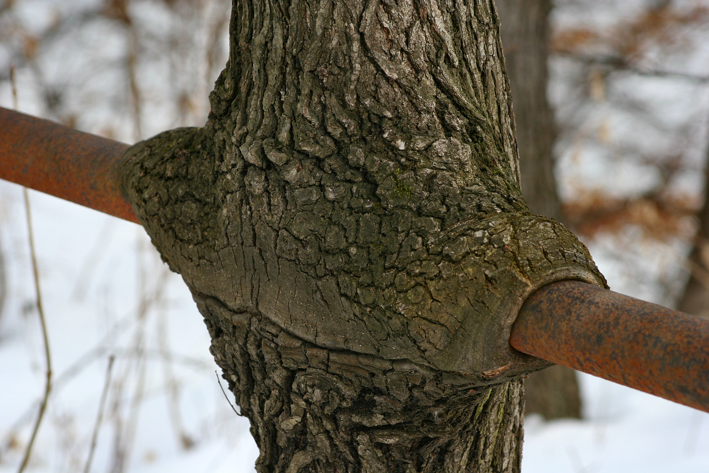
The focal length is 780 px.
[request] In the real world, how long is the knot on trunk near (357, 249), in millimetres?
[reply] I'd say 310 millimetres.
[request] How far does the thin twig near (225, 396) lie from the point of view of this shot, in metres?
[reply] 0.588 metres or so.
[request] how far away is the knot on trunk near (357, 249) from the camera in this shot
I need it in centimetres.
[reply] I'd say 49.2 centimetres.
